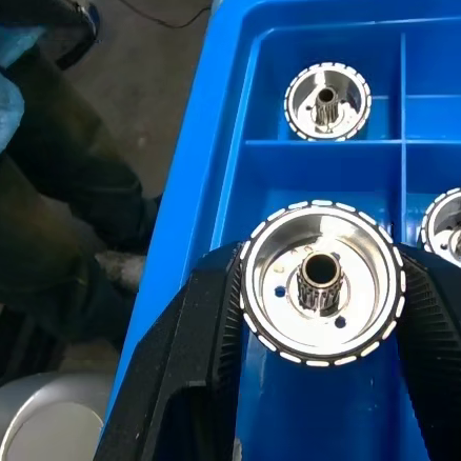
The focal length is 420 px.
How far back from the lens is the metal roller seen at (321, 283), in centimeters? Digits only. 8.5
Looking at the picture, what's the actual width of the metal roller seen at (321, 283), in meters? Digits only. 0.034
